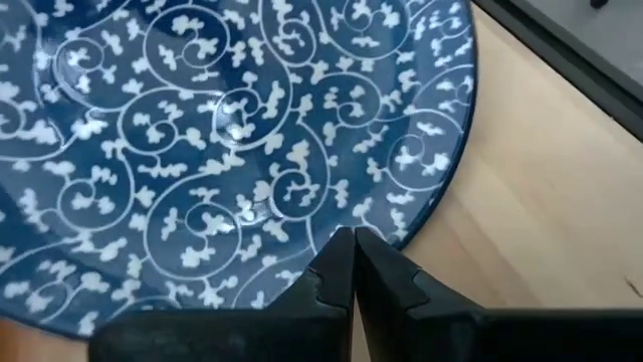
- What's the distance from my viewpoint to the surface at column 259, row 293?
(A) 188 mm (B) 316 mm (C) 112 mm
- (C)
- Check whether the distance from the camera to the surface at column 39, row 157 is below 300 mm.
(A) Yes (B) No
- (A)
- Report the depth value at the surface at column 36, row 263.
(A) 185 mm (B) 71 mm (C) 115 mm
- (C)
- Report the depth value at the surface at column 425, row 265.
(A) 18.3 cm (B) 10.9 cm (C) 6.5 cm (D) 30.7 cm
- (B)
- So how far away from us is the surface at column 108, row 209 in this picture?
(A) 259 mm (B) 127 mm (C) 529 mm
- (B)
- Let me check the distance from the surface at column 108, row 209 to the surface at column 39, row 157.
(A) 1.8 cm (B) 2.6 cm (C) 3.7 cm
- (C)
